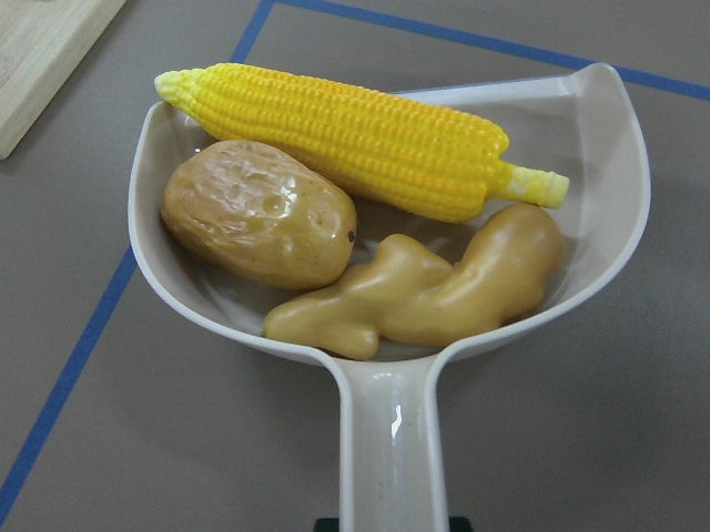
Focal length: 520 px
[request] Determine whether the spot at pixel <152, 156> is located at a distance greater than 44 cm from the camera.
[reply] No.
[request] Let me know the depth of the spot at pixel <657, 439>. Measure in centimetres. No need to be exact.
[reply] Somewhere near 24 cm.
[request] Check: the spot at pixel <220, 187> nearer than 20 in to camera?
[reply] Yes.
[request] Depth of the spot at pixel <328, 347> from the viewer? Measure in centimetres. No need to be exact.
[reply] Close to 22 cm.
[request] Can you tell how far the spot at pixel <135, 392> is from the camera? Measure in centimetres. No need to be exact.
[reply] Around 26 cm.
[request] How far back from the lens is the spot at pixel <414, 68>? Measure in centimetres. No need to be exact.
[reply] Somewhere near 33 cm.
